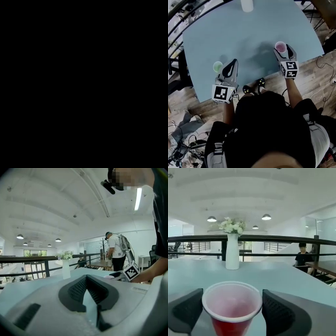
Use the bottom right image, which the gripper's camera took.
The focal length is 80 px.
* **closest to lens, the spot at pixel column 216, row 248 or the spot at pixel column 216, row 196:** The spot at pixel column 216, row 196
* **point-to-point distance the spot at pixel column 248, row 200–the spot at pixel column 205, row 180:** 2.54 meters
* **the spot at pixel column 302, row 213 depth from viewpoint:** 3.34 meters
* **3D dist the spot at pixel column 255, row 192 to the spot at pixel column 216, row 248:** 6.22 meters
